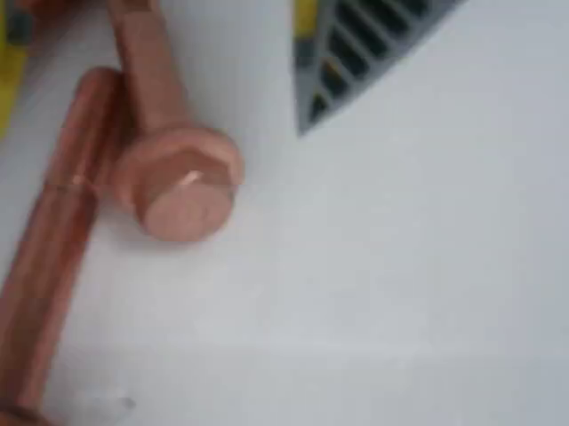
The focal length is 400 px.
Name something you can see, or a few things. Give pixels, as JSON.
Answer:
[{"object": "hex-headed bolt", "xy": [182, 183]}, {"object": "plain-shanked bolt", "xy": [53, 266]}]

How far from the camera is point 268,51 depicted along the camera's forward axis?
144 mm

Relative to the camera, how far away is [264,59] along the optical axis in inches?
5.70
